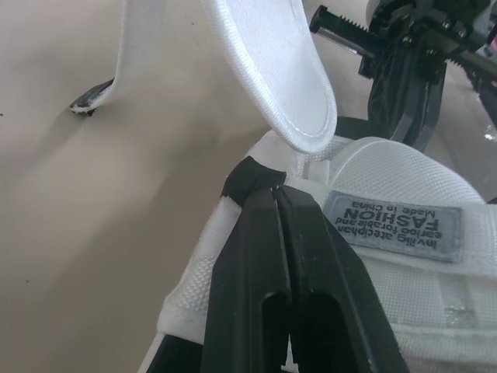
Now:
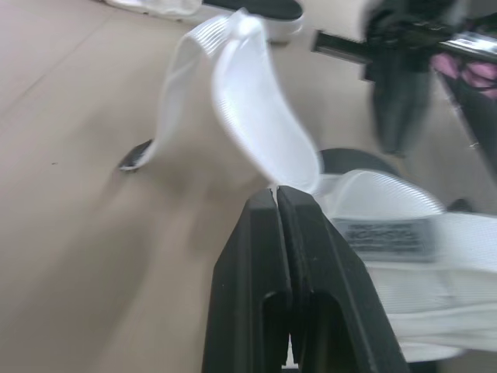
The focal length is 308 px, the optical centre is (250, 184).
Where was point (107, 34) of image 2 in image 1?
out of view
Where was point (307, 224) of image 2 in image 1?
on the gripper
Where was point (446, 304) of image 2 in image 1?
moved
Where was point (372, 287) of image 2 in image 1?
on the gripper
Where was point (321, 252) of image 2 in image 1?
on the gripper
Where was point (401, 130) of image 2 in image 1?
moved
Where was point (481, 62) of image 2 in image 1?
out of view
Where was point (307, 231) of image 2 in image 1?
on the gripper
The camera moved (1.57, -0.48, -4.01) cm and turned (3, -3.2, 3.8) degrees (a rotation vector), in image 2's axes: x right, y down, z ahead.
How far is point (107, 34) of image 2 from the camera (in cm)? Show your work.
Match in image 1: out of view, so can't triangulate
Depth ≈ 26.6 cm
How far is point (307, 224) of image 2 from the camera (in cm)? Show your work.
Match in image 1: it moves with the camera, so can't triangulate
Depth ≈ 7.0 cm
